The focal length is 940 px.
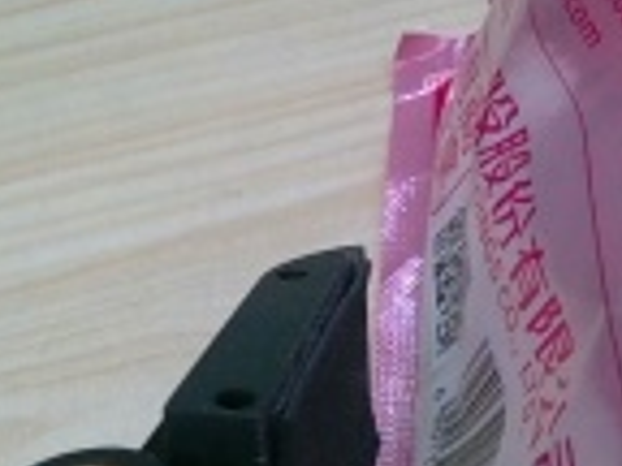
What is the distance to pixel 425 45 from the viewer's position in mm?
204

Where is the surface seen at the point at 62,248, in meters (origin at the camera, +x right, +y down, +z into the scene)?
(-0.045, 0.003, 0.192)

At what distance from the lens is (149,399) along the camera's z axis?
167 mm

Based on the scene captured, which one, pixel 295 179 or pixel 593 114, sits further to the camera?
pixel 295 179

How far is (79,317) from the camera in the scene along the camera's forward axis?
0.594 ft

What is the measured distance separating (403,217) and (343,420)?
9.2 centimetres

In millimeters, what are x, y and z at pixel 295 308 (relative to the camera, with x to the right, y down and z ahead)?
(-1, 7, 87)

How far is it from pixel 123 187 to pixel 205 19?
0.050 meters

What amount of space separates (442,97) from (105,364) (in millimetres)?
82

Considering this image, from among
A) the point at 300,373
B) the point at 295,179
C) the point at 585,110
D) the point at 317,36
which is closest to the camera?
the point at 300,373

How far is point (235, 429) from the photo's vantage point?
0.073 meters

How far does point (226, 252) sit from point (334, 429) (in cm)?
9.9

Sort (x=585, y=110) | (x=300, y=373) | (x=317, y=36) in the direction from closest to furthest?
(x=300, y=373) → (x=585, y=110) → (x=317, y=36)

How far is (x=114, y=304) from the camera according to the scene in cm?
18.1

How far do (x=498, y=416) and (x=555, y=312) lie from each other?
0.012m

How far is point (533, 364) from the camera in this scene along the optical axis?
0.092 m

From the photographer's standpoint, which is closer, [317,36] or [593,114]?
[593,114]

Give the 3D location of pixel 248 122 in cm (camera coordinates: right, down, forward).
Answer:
(-1.1, -2.2, 20.3)

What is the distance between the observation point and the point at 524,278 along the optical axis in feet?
0.322

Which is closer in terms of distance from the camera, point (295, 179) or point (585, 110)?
point (585, 110)

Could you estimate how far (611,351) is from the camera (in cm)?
8.6

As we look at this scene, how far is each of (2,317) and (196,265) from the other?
35 mm

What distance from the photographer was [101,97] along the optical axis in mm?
217
